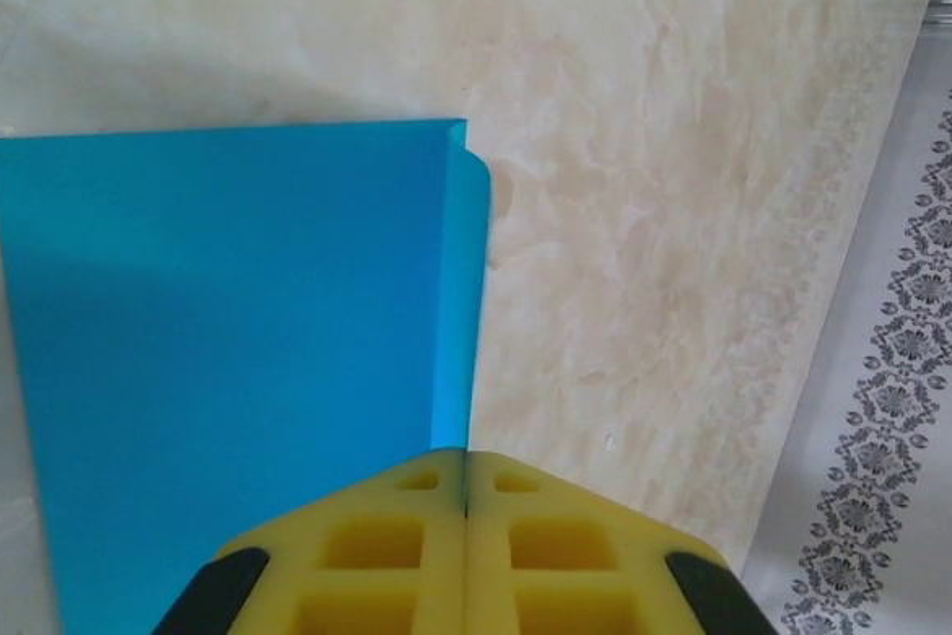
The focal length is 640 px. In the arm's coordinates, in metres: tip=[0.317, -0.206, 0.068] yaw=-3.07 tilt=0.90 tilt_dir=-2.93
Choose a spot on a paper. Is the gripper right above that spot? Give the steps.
Paper: at (230, 344)
Spot straight below the gripper: (268, 373)
Gap right in the picture ~ -0.006 m
Gap up in the picture ~ 0.008 m
Picture right, in the arm's axes = (cos(yaw), sin(yaw)) = (cos(-3.07), sin(-3.07)) = (-0.997, -0.072)
Picture up, in the arm's axes = (-sin(yaw), cos(yaw)) = (0.072, -0.997)
Move = gap right * picture right + gap up * picture up = -0.006 * (-0.997, -0.072) + 0.008 * (0.072, -0.997) = (0.007, -0.008) m
New position = tip + move = (0.317, -0.206) + (0.007, -0.008) = (0.324, -0.214) m
Distance to move = sqrt(0.007**2 + (-0.008)**2) = 0.011 m
Lined up (within 0.02 m)? 0.011 < 0.02, so yes
